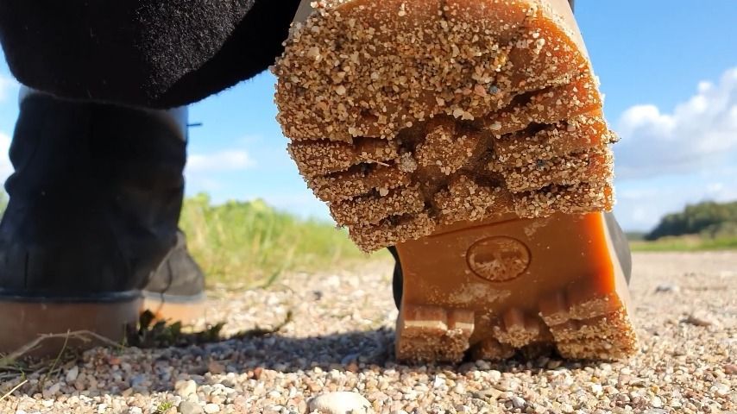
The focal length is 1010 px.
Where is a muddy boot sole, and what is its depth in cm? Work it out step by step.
Position in the image: (515, 291)
Endpoints: (403, 296), (626, 285)
Size in the image = √((626 − 403)² + (296 − 285)²) = 223 px
Physical size ≈ 9.0 cm
Depth = focal length × physical size ÷ size in the image = 1010 × 9.0 ÷ 223 = 40.8 cm
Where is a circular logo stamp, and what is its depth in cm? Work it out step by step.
Position in the image: (498, 259)
Endpoints: (466, 259), (530, 257)
Size in the image = √((530 − 466)² + (259 − 257)²) = 64 px
Physical size ≈ 2.6 cm
Depth = focal length × physical size ÷ size in the image = 1010 × 2.6 ÷ 64 = 41.0 cm
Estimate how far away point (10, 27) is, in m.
0.38
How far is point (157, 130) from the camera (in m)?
0.47
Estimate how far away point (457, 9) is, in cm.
34.2
